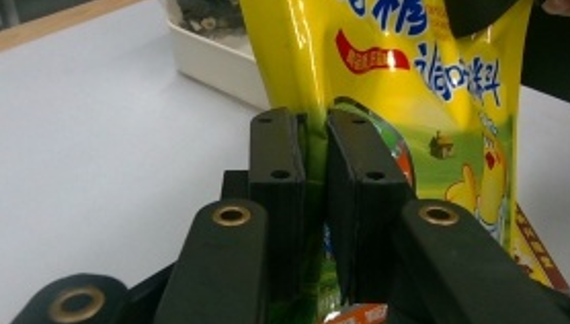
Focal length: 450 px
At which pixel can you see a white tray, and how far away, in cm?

column 212, row 66, 37.3 cm

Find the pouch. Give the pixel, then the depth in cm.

column 396, row 54, 15.1 cm

